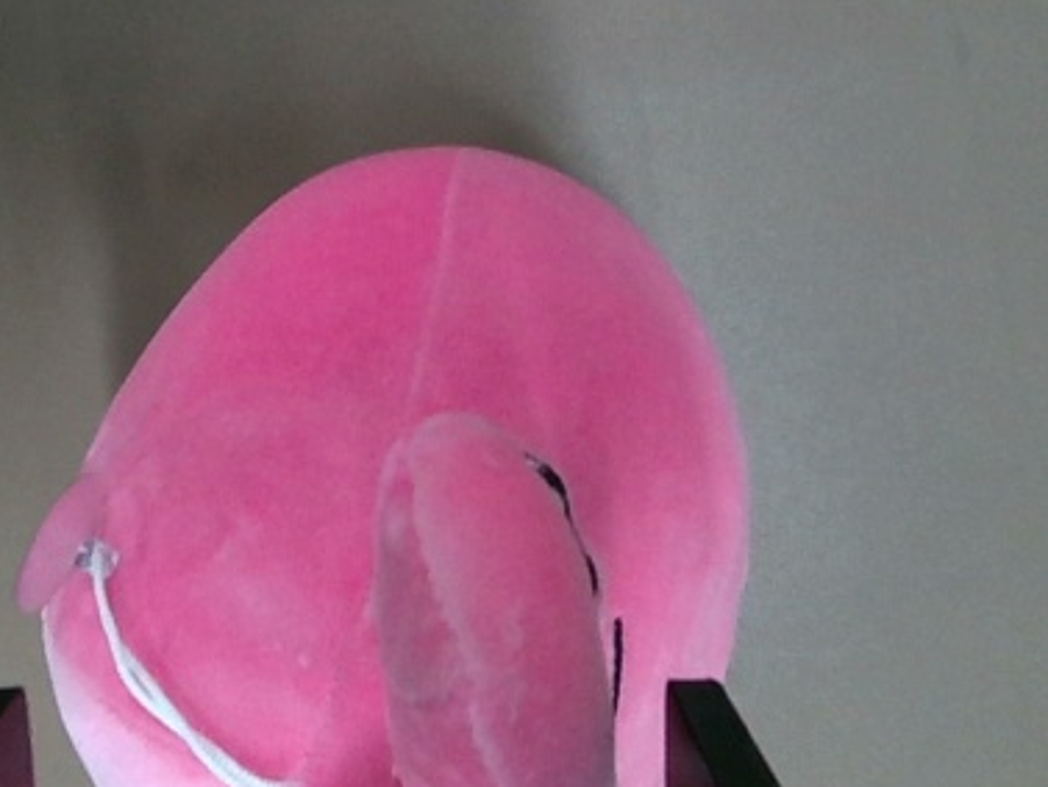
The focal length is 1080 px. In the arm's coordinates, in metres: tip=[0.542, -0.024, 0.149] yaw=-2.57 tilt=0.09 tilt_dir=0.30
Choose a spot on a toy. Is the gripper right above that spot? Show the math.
Toy: at (387, 557)
Spot straight below the gripper: (354, 688)
Gap right in the picture ≈ 0.008 m
Gap up in the picture ≈ 0.029 m
Picture right, in the arm's axes = (cos(yaw), sin(yaw)) = (cos(-2.57), sin(-2.57)) = (-0.841, -0.541)
Picture up, in the arm's axes = (-sin(yaw), cos(yaw)) = (0.541, -0.841)
Move = gap right × picture right + gap up × picture up = 0.008 × (-0.841, -0.541) + 0.029 × (0.541, -0.841) = (0.009, -0.029) m
New position = tip + move = (0.542, -0.024) + (0.009, -0.029) = (0.551, -0.053) m
Distance to move = √(0.009² + (-0.029)²) = 0.030 m
Lined up (within 0.02 m)? 0.030 ≥ 0.02, so no
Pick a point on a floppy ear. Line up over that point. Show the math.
Floppy ear: at (498, 682)
Spot straight below the gripper: (354, 688)
Gap right in the picture ≈ 0.023 m
Gap up in the picture ≈ 0.016 m
Picture right, in the arm's axes = (cos(yaw), sin(yaw)) = (cos(-2.57), sin(-2.57)) = (-0.841, -0.541)
Picture up, in the arm's axes = (-sin(yaw), cos(yaw)) = (0.541, -0.841)
Move = gap right × picture right + gap up × picture up = 0.023 × (-0.841, -0.541) + 0.016 × (0.541, -0.841) = (-0.011, -0.026) m
New position = tip + move = (0.542, -0.024) + (-0.011, -0.026) = (0.531, -0.050) m
Distance to move = √((-0.011)² + (-0.026)²) = 0.028 m
Lined up before the move (within 0.02 m)? 0.028 ≥ 0.02, so no
